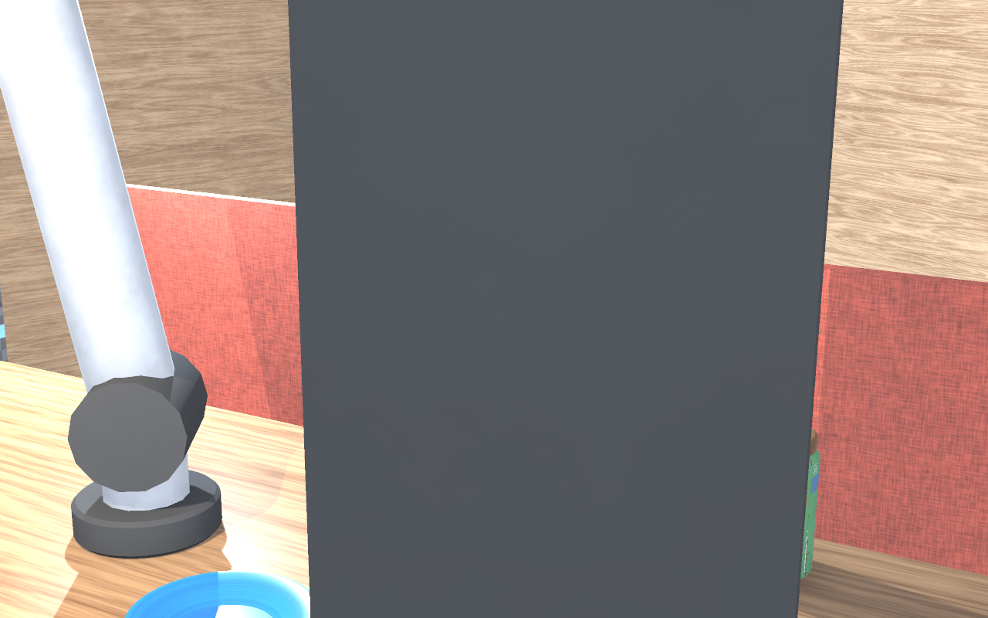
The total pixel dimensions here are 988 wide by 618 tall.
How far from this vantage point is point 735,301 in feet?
2.224

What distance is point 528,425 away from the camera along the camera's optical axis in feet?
2.292

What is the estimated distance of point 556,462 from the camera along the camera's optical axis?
0.704m

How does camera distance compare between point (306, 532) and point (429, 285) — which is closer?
point (429, 285)

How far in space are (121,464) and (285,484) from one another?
215 mm

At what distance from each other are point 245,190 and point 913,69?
6.708 ft

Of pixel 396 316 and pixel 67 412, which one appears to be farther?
pixel 67 412

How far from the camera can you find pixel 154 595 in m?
1.020

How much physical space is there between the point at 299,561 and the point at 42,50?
1.588 feet

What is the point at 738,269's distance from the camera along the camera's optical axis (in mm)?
673

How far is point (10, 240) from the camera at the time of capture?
11.408 feet

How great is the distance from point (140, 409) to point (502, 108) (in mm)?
572

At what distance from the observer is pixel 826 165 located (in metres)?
0.658

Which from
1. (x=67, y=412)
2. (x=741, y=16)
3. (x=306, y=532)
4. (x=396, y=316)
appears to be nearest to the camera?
(x=741, y=16)

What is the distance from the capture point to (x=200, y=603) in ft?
3.377

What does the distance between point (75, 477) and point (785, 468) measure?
2.770 feet

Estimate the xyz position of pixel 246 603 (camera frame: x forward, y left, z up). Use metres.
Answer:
(1.033, 0.202, -0.241)

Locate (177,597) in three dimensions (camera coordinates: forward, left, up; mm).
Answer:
(1027, 257, -234)

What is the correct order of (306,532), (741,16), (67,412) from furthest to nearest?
(67,412) > (306,532) > (741,16)

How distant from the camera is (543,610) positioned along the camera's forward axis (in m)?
0.728

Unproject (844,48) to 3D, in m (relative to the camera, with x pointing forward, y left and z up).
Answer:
(3.934, -1.090, 0.811)
